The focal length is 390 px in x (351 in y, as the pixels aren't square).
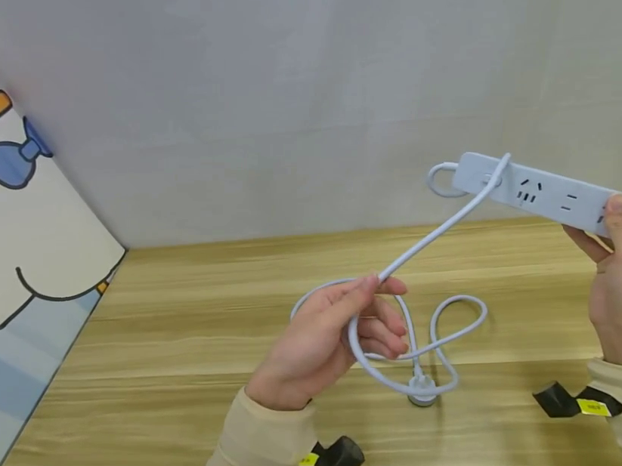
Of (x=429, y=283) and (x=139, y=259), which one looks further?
(x=139, y=259)

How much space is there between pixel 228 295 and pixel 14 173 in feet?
1.230

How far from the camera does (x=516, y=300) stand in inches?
22.42

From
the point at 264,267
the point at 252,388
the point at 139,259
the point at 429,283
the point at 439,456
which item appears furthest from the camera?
the point at 139,259

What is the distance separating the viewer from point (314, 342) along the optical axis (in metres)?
0.310

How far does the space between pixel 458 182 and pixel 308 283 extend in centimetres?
34.2

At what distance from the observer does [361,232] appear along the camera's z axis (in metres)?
0.736

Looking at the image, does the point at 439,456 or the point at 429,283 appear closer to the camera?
the point at 439,456

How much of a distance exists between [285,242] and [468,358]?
38.5cm

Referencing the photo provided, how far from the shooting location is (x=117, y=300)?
0.701 meters

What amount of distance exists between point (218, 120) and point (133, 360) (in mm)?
432

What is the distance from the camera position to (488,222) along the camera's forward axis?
687 millimetres

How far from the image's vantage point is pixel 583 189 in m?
0.335

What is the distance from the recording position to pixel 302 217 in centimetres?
73.2

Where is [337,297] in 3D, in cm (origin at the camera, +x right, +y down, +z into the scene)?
(2.3, 6.2, 33.5)

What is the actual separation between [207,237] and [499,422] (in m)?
0.583

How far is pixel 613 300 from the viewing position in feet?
1.002

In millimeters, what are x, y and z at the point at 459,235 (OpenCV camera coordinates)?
(268, 5, 684)

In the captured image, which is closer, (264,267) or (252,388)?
(252,388)

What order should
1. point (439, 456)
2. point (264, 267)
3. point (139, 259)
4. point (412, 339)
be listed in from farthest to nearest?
point (139, 259)
point (264, 267)
point (412, 339)
point (439, 456)

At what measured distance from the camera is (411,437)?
457 millimetres

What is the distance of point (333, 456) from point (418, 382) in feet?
0.671

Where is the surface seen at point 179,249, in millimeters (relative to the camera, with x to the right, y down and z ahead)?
(-260, 36, 780)
